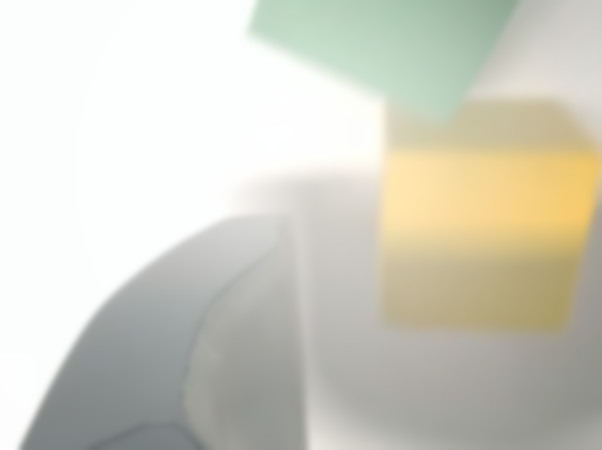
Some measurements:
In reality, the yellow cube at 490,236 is 40 mm wide.
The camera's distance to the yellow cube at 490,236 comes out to 124 mm.
